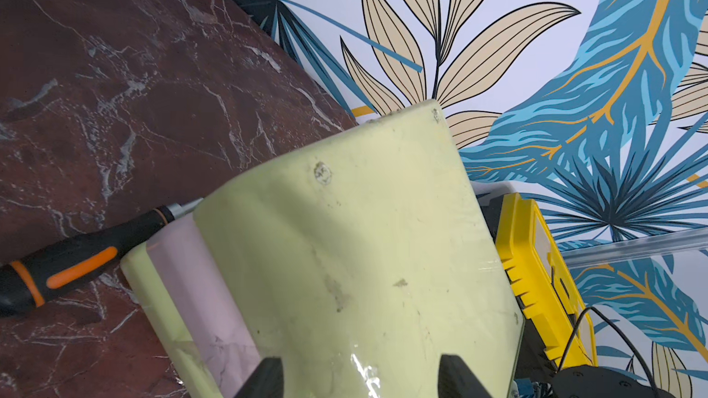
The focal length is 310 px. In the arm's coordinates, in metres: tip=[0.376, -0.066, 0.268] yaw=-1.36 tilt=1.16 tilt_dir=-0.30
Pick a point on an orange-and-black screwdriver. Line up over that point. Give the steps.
Orange-and-black screwdriver: pixel (19, 285)
Where the gripper would land: (126, 362)
Gap right in the image ≈ -0.077 m
Gap up in the image ≈ 0.041 m
Image right, in the arm's axes = (cos(yaw), sin(yaw)) = (cos(-1.36), sin(-1.36)) = (0.209, -0.978)
Image up, in the arm's axes = (-sin(yaw), cos(yaw)) = (0.978, 0.209)
Move = gap right · image right + gap up · image up = -0.077 · (0.209, -0.978) + 0.041 · (0.978, 0.209) = (0.024, 0.084) m
Goal = tip + move = (0.376, -0.066) + (0.024, 0.084) = (0.400, 0.018) m
Distance to move = √(0.024² + 0.084²) = 0.087 m
Lined up before moving (within 0.02 m)? 0.087 ≥ 0.02, so no
